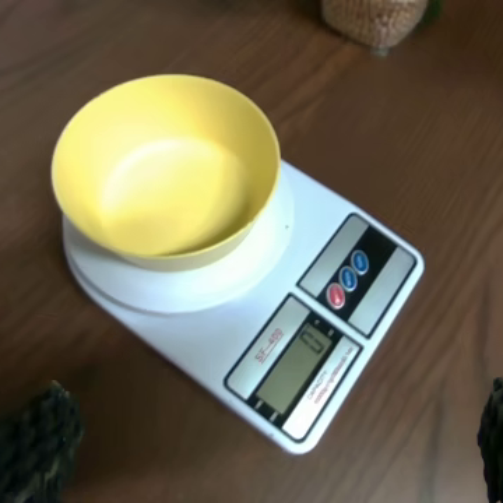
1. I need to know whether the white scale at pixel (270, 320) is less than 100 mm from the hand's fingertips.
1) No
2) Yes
1
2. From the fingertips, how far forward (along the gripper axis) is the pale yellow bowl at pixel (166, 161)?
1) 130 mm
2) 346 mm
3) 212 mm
3
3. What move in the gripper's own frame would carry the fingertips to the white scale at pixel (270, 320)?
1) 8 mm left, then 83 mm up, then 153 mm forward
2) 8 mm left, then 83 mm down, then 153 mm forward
2
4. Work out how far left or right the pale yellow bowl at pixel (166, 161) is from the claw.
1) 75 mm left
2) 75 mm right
1
